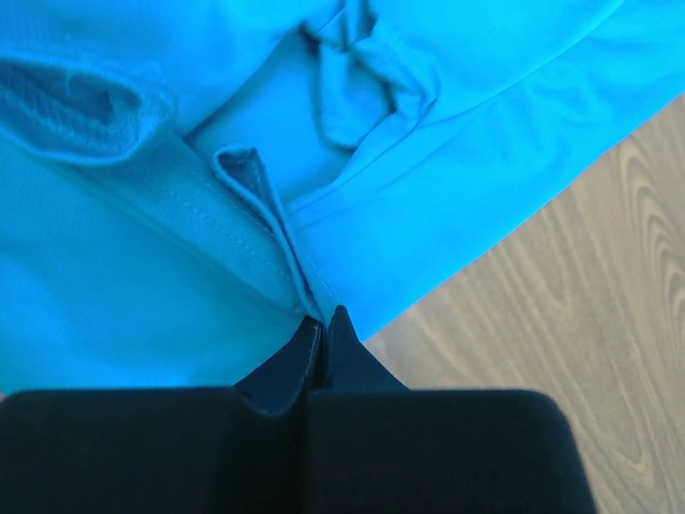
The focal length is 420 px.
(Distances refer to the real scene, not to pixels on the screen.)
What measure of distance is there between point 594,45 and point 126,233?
240 millimetres

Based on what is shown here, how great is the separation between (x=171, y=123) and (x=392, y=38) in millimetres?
100

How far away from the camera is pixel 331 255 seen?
0.656 ft

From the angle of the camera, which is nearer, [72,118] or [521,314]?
[72,118]

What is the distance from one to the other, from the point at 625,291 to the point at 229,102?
0.836 feet

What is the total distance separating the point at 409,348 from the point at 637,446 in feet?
0.66

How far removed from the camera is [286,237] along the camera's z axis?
155mm

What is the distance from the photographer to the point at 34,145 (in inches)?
5.20

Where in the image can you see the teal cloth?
(107,278)

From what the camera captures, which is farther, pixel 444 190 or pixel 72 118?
pixel 444 190

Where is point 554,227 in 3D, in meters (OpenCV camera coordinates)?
(0.119, -0.018, 0.238)

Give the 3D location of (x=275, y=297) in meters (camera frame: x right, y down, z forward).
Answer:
(-0.027, 0.015, 0.162)

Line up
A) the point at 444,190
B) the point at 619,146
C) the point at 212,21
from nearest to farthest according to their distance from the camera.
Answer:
the point at 212,21
the point at 444,190
the point at 619,146

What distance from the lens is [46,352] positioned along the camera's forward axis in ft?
0.52

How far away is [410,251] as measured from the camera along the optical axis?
212 mm

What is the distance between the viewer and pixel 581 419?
274mm

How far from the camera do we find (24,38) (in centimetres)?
13.6

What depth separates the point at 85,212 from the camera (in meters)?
0.15
